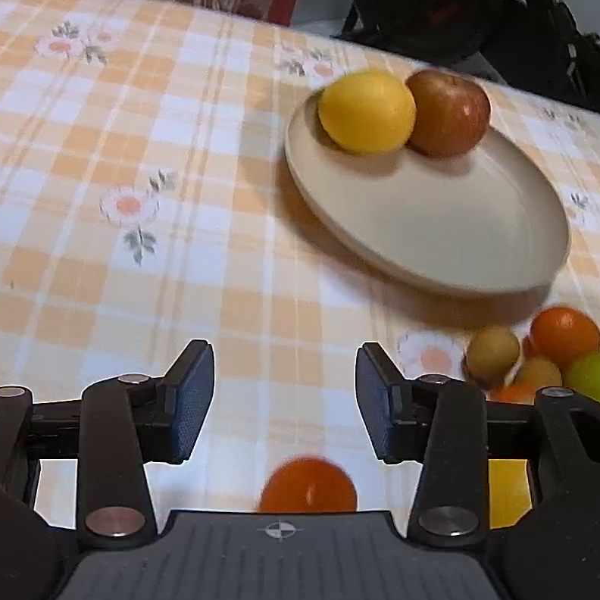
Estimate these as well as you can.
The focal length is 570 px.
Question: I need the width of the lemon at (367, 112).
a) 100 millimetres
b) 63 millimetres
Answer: b

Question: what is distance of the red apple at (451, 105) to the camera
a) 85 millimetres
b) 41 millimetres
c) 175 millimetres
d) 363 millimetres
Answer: d

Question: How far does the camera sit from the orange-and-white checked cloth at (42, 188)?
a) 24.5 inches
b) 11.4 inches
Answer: b

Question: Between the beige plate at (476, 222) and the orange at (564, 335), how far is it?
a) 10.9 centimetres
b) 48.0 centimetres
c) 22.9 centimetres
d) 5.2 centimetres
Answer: a

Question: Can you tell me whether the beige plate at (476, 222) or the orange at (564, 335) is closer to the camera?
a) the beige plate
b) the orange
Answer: b

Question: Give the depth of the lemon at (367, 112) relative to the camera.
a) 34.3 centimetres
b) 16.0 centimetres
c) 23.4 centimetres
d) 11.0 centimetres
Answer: a

